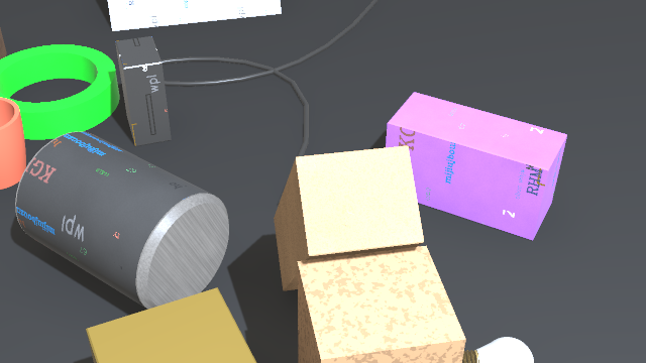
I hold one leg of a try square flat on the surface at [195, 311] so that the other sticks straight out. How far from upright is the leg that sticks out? about 0 deg
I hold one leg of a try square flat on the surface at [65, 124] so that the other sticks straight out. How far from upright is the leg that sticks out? about 90 deg
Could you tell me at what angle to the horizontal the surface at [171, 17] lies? about 67 deg
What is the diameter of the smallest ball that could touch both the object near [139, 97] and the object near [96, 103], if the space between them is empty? about 1.4 centimeters
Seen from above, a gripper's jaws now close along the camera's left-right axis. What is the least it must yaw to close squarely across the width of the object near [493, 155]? about 63 deg
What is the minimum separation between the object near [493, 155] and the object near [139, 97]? about 16.6 centimeters
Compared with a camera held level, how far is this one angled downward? about 38 deg
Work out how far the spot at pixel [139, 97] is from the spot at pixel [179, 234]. about 17.5 centimeters
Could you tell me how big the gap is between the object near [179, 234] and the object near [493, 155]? about 12.4 centimeters
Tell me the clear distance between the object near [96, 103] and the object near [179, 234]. about 9.3 centimeters
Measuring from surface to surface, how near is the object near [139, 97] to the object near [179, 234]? about 6.6 centimeters
